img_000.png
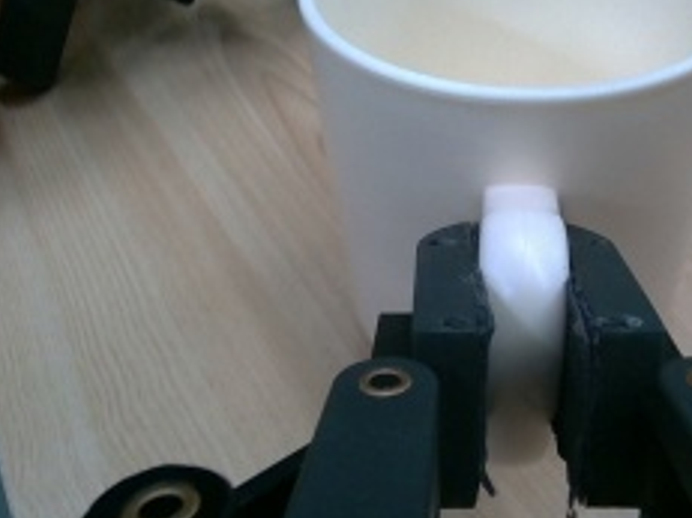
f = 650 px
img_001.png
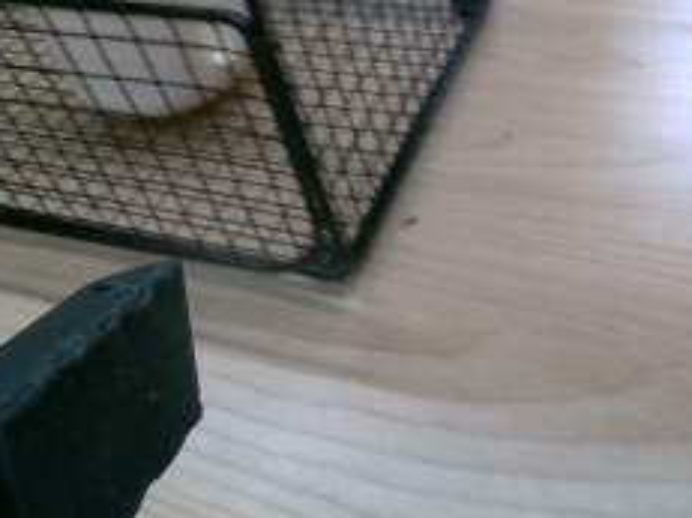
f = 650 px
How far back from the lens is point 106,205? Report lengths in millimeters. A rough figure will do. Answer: 286
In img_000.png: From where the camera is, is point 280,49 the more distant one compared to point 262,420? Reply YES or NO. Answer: YES
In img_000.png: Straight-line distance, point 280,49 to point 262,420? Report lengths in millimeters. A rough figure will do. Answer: 164
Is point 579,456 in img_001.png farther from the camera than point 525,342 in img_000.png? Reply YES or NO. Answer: YES
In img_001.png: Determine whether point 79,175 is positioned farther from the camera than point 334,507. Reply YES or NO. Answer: YES
